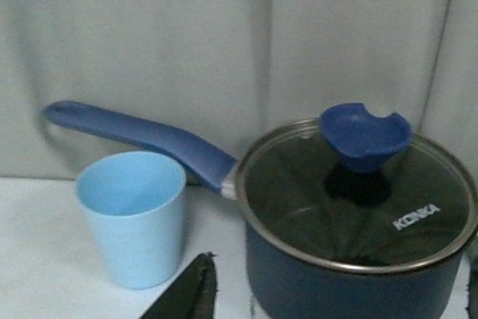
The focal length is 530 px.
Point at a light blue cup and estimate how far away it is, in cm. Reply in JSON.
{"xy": [129, 191], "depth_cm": 41.4}
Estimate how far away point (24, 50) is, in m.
0.41
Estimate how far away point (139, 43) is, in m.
0.40
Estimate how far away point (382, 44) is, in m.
0.40
